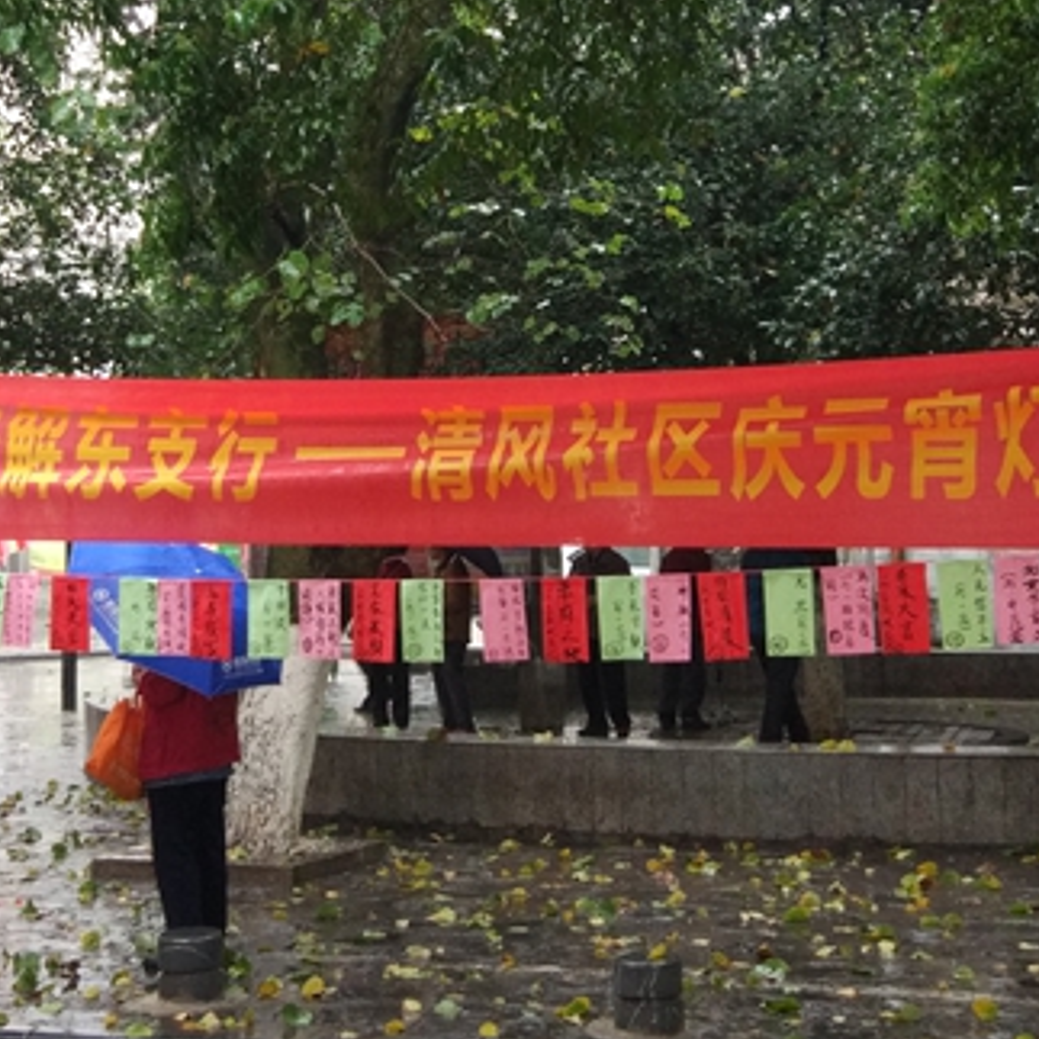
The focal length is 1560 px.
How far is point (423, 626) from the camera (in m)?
5.092
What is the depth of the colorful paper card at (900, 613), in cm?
476.0
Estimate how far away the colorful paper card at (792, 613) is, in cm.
485.0
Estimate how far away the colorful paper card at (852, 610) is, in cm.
480.0
